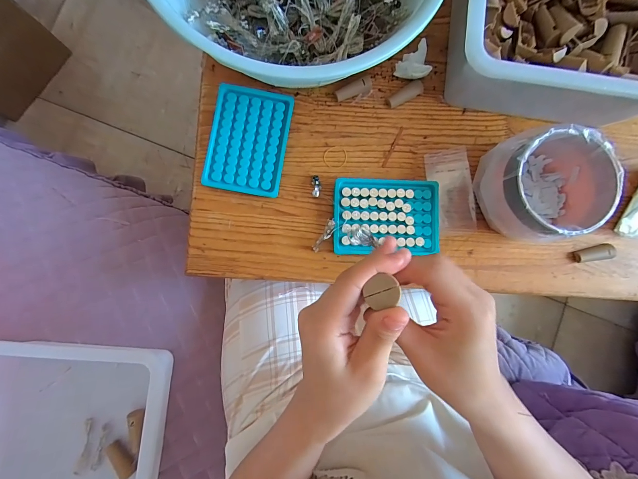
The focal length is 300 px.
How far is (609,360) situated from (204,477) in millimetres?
1157

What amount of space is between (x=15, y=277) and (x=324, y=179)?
46.2 centimetres

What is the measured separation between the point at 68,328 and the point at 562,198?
0.701 m

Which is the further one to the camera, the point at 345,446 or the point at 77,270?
the point at 77,270

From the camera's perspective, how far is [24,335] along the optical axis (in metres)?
0.413

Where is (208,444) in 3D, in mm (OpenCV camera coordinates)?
(-165, 304, 444)

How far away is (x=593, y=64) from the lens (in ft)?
1.014

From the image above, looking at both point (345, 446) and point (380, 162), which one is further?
point (380, 162)

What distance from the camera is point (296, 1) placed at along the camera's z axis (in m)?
0.342

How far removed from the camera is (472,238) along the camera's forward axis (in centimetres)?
40.0

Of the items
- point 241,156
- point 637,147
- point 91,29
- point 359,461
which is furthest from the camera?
point 91,29

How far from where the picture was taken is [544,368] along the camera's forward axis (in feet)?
1.671

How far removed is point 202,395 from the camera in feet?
1.488

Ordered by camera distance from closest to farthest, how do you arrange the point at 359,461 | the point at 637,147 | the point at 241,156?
the point at 359,461
the point at 241,156
the point at 637,147

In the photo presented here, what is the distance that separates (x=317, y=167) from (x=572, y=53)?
29.8 centimetres

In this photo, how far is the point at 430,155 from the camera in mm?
401

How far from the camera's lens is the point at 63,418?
429 millimetres

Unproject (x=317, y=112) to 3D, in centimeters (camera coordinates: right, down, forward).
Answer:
(-0.1, -16.8, 39.7)

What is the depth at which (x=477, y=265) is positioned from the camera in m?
0.396

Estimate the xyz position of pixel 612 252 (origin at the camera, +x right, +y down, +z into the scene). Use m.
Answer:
(0.391, 0.018, 0.398)

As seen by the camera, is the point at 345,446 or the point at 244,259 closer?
the point at 345,446

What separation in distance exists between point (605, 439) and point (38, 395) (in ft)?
2.268

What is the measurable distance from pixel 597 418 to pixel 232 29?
24.13 inches
